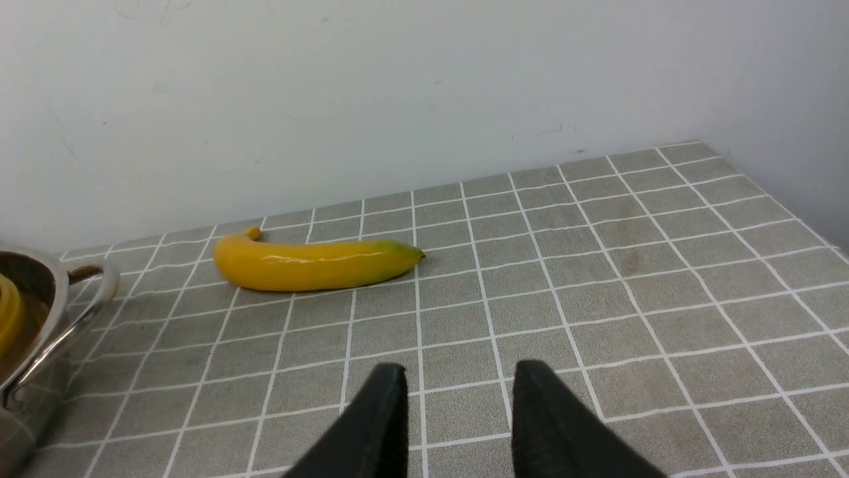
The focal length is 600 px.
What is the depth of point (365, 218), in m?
0.555
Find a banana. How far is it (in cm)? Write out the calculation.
Pixel: (312, 263)
Opposite edges: (213, 255), (407, 272)
Apparent span = √((407 - 213)² + (272 - 255)²) = 195 px
Actual span ≈ 15.9 cm
Depth = focal length · actual span / apparent span = 600 · 15.9 / 195 = 48.9 cm
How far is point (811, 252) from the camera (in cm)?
40.9
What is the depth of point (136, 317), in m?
0.473
